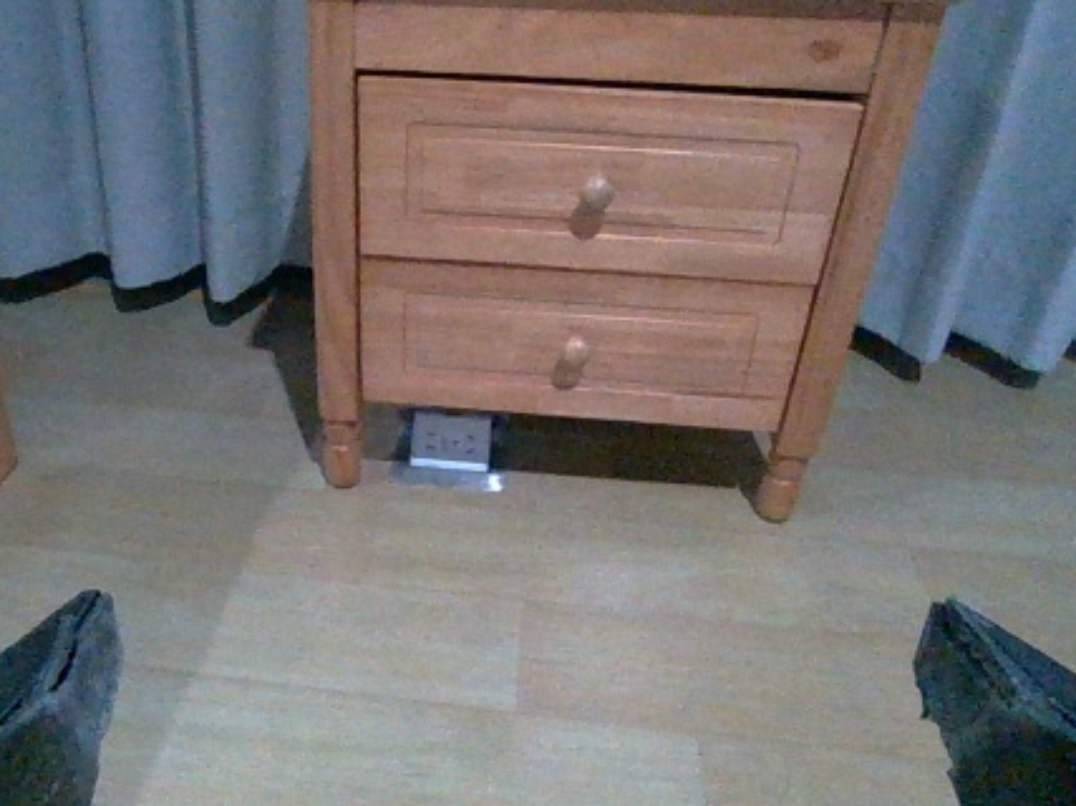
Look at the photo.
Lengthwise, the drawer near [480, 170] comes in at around 36.8 cm.
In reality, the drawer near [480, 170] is 13.8 cm wide.
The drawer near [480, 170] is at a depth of 79.0 cm.
